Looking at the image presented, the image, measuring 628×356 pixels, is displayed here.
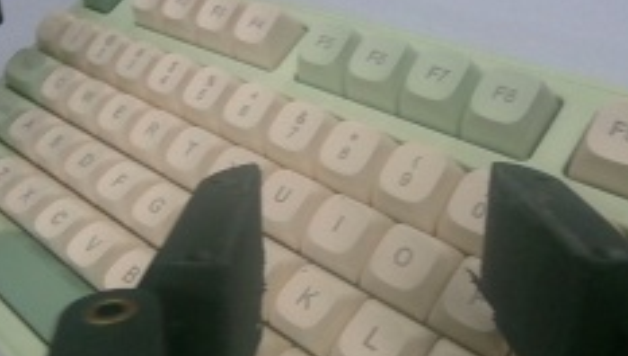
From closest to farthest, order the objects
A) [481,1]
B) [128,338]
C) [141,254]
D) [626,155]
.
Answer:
[128,338]
[626,155]
[141,254]
[481,1]

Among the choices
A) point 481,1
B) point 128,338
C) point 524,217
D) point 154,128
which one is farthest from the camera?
point 481,1

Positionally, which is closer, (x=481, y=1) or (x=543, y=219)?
(x=543, y=219)

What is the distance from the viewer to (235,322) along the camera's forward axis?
74 millimetres

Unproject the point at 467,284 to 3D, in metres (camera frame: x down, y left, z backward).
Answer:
(0.022, -0.032, -0.118)

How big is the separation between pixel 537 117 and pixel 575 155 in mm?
13

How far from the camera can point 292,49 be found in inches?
7.30

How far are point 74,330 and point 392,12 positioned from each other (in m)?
0.191

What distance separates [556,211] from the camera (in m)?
0.081

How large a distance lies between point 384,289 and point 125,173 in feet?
0.291

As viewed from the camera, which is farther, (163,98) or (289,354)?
(163,98)

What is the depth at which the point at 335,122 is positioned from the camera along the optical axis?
0.155 m

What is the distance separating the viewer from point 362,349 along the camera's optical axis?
0.118m

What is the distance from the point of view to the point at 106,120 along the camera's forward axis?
192mm

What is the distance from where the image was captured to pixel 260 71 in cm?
18.5

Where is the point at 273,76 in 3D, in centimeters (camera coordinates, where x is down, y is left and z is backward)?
(-3.1, 1.2, -18.2)

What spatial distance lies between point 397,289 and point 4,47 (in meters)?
0.270

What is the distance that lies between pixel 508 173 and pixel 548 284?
22mm

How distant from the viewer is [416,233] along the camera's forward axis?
0.129 m

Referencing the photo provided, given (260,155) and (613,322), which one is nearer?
(613,322)

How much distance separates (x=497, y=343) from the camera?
0.364ft

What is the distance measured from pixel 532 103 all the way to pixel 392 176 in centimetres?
3.6

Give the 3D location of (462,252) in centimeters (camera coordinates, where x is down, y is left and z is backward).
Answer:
(1.6, -3.3, -12.6)
